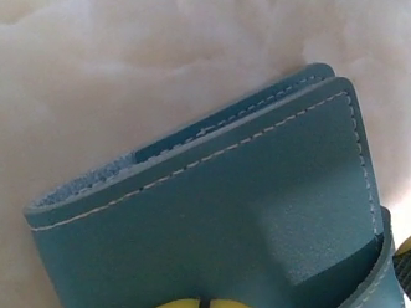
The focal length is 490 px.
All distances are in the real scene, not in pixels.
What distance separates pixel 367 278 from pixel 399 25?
0.258ft

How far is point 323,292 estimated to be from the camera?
4.13 inches

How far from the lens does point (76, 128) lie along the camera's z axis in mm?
91

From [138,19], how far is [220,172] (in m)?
0.035

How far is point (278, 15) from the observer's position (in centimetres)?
11.8

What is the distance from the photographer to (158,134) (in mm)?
100

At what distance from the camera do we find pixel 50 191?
0.087m

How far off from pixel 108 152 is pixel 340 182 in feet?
0.159

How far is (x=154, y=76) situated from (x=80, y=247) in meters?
0.038

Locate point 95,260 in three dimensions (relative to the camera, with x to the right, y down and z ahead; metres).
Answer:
(-0.019, 0.018, 0.083)

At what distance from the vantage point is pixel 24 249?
8.6cm

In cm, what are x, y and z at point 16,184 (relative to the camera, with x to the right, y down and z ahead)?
(-3.3, 0.5, 8.5)

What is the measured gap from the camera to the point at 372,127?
0.140 m

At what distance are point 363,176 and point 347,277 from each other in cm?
2.2

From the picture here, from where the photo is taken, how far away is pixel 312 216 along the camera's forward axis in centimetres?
10.1

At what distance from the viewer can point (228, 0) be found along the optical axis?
0.110 meters

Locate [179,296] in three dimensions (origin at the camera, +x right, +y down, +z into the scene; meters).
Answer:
(-0.005, 0.026, 0.090)
